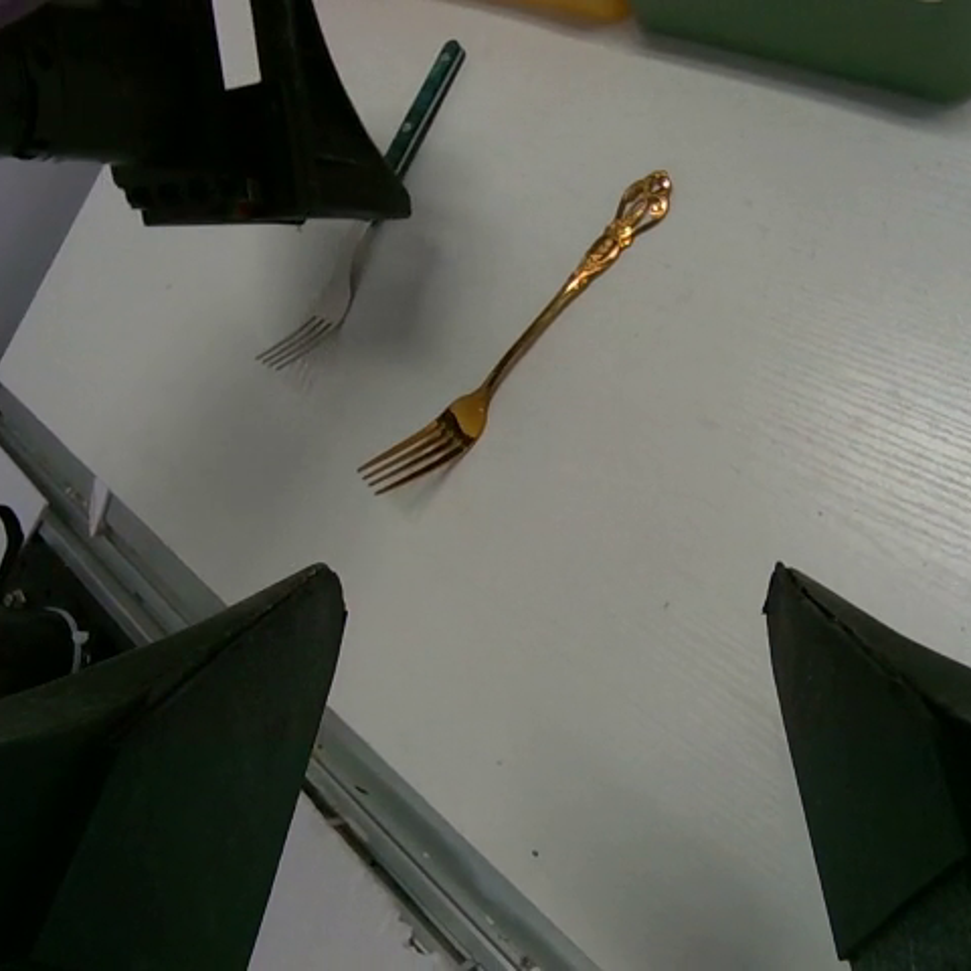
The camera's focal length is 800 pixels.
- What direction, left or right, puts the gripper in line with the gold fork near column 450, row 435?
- left
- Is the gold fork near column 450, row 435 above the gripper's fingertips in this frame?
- yes
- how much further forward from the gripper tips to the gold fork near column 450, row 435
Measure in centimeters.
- 18.9 cm
